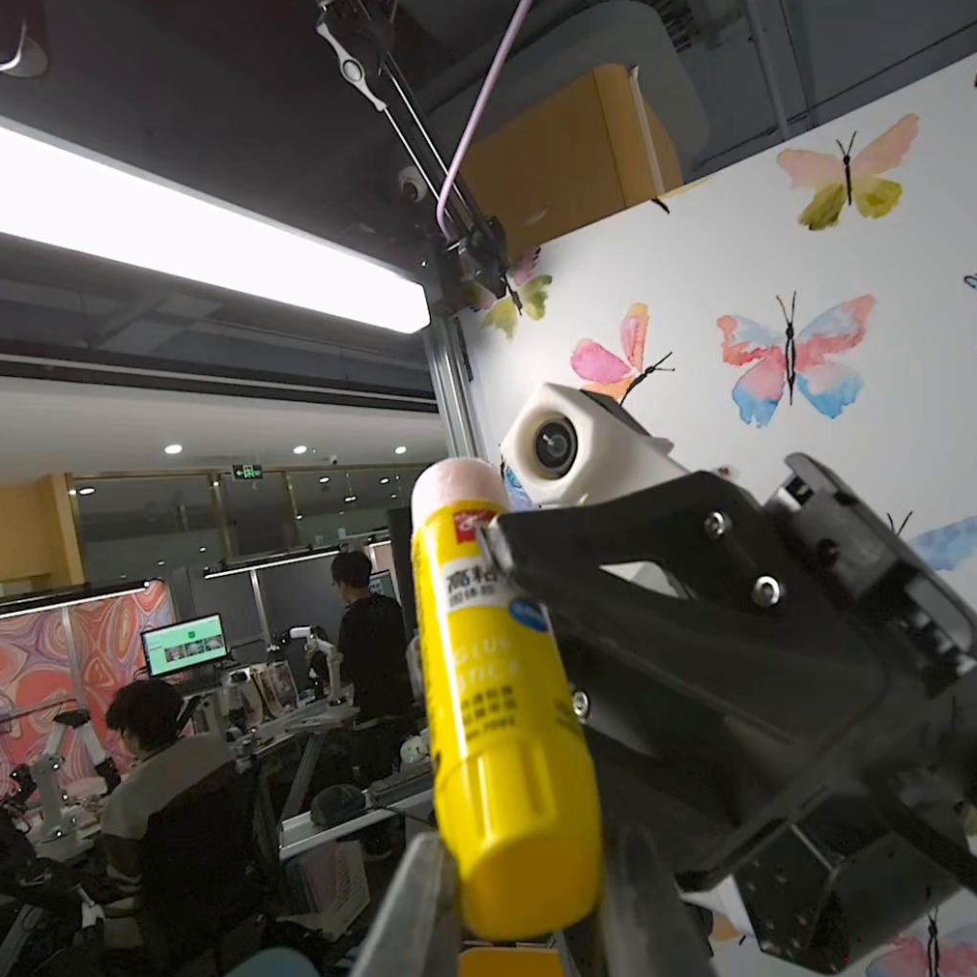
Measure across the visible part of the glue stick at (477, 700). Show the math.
True size ≈ 2.4 cm
Edges: (428, 709), (568, 684)
Size in the image = √((568 − 428)² + (709 − 684)²) = 142 px
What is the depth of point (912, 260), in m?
0.604
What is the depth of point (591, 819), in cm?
9.0
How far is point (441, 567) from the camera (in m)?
0.127
